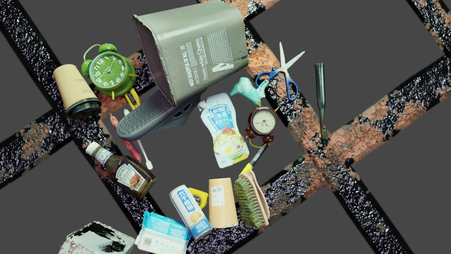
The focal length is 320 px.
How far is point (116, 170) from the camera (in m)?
0.838
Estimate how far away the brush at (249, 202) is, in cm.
85.4
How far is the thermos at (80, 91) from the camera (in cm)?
85.0
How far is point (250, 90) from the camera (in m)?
0.873
